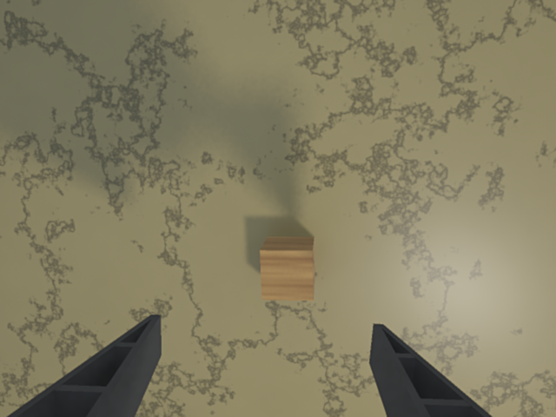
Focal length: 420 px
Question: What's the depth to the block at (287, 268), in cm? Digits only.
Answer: 22.3

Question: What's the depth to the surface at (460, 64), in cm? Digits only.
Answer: 21.9

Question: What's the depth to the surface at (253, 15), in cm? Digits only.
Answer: 22.7

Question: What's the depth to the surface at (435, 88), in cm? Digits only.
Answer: 22.3

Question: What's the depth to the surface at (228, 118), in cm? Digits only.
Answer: 23.9

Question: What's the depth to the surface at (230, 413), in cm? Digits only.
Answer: 27.7

